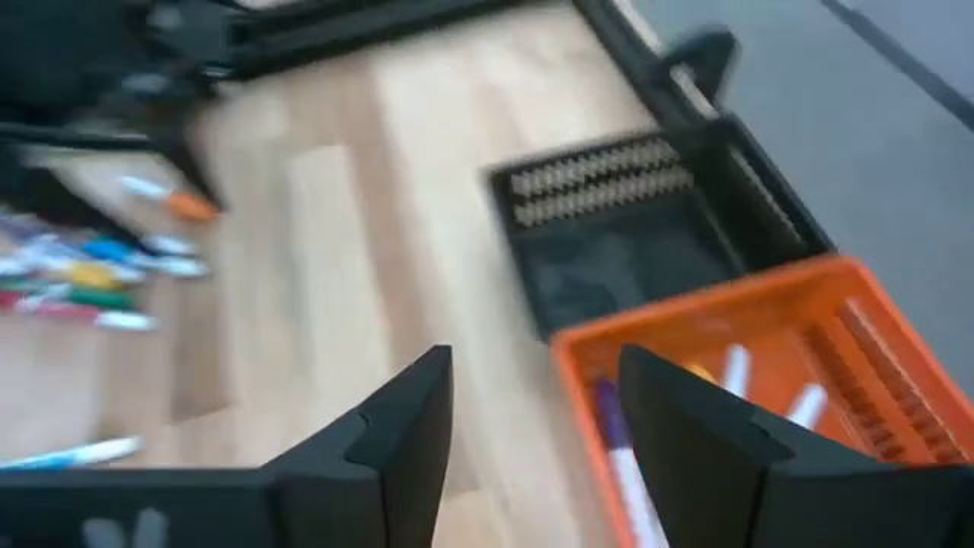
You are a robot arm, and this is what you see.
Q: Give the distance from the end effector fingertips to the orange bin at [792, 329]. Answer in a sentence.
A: Distance from the claw tips to the orange bin at [792, 329] is estimated at 0.223 m.
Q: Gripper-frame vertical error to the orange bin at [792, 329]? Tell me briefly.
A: It's 0.066 m down.
